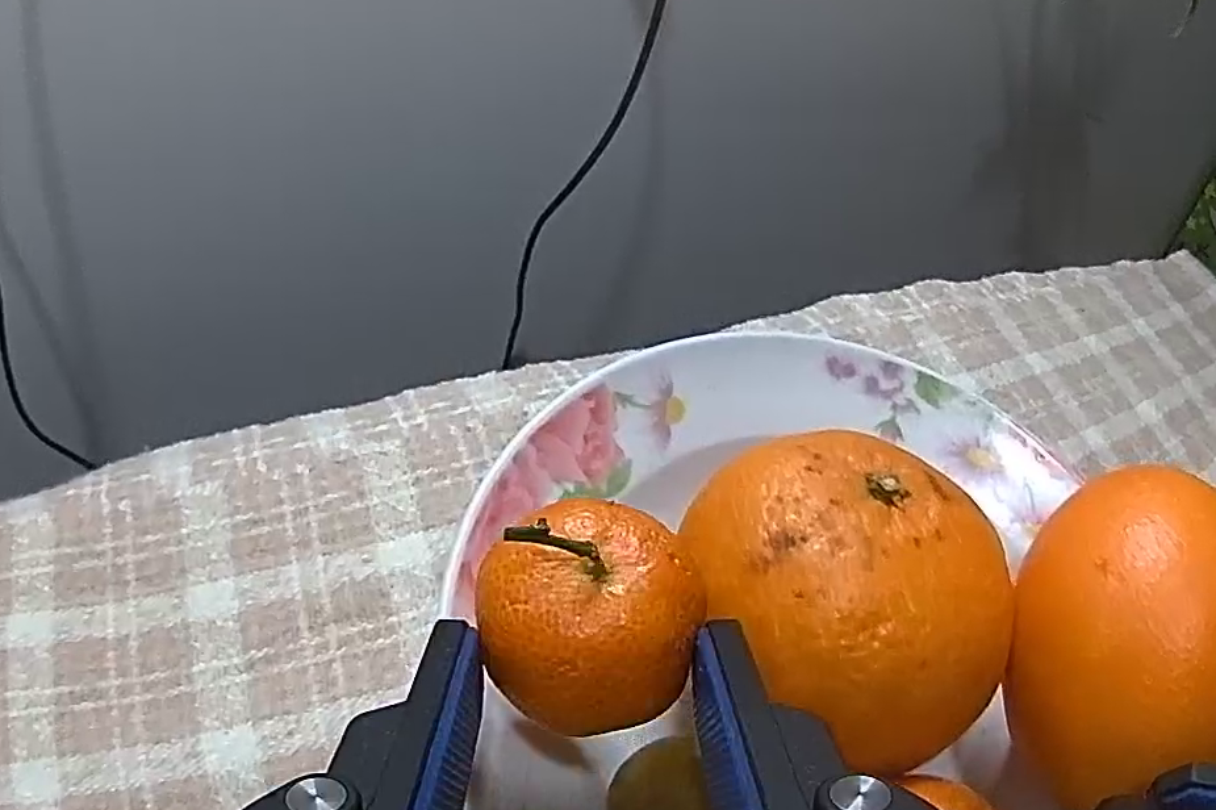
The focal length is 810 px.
> Looking at the picture, what's the actual width of the small mandarin?
1. 7 cm
2. 2 cm
3. 3 cm
3
> Guess how far the small mandarin is from the lens.
1. 11 cm
2. 29 cm
3. 7 cm
4. 18 cm
1
